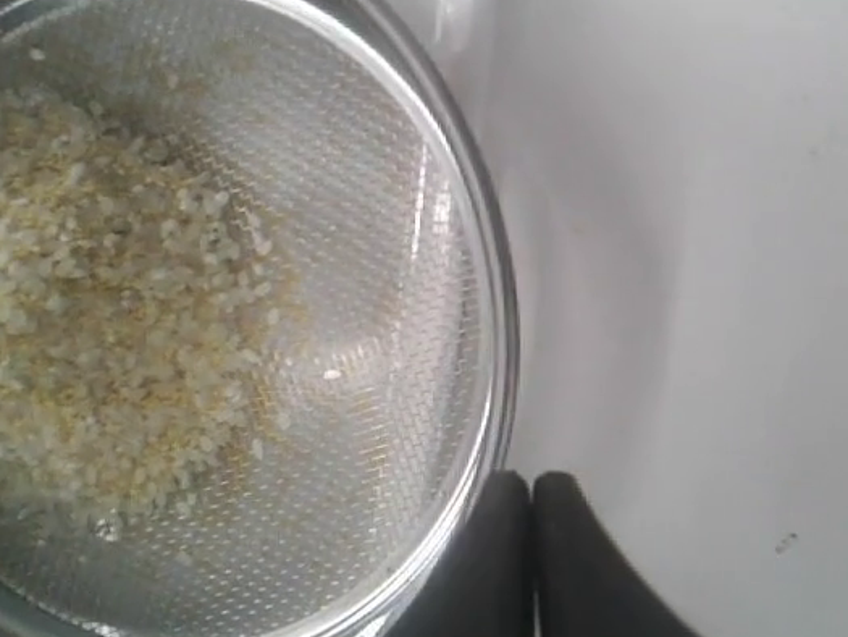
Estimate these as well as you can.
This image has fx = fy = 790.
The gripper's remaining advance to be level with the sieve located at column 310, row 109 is 127 millimeters.
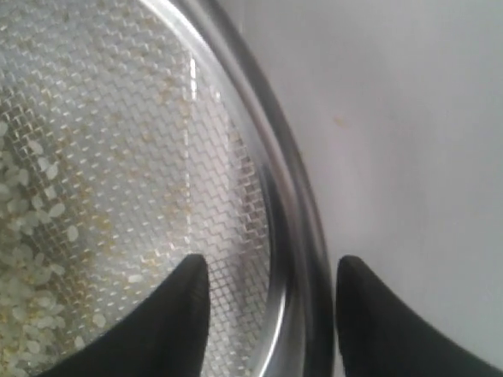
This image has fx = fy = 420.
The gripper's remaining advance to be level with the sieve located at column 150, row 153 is 15 millimeters.
